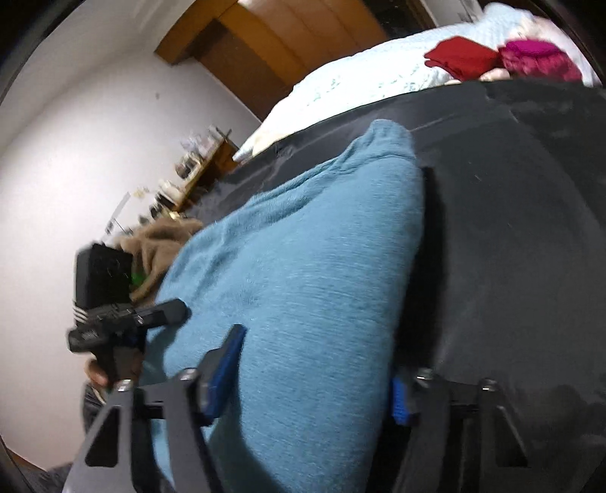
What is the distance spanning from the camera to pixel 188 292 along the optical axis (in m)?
0.174

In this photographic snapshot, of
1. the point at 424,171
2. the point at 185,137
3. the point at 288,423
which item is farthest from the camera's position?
the point at 185,137

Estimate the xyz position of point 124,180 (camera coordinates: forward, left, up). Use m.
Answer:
(1.631, 1.772, 0.844)

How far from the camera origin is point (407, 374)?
77 millimetres

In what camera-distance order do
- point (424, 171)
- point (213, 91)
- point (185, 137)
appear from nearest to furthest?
point (424, 171), point (185, 137), point (213, 91)

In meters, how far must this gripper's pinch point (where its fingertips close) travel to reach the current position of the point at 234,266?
0.071

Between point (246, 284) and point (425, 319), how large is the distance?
4.00 inches

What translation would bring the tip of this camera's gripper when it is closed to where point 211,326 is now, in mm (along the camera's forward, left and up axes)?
(3, 60, 0)

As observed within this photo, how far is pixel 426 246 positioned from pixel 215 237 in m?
0.166

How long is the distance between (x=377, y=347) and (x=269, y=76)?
391.5 cm

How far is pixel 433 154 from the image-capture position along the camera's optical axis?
15.0 cm

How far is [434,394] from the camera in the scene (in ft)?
0.200

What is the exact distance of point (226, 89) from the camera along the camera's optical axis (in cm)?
287.4

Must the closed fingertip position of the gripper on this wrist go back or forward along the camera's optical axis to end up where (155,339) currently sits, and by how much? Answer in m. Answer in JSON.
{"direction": "forward", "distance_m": 0.033}

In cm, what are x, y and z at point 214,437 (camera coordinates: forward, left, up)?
(7.2, 3.8, -7.1)

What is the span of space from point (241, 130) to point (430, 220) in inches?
147.17

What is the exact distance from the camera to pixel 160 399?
0.060 m

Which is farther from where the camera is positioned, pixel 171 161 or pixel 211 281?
pixel 171 161

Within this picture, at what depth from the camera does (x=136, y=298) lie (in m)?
0.263

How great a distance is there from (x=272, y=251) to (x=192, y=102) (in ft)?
11.585

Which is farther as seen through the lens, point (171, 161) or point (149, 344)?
point (171, 161)

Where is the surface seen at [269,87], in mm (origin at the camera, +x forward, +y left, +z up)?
(2810, 586, 2796)

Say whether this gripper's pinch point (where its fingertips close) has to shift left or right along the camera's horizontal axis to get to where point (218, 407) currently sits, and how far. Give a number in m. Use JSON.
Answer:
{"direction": "left", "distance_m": 0.032}

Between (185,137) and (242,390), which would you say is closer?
(242,390)

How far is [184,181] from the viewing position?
2.177 meters

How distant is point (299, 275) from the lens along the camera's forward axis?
0.306ft

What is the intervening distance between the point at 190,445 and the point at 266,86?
402.1cm
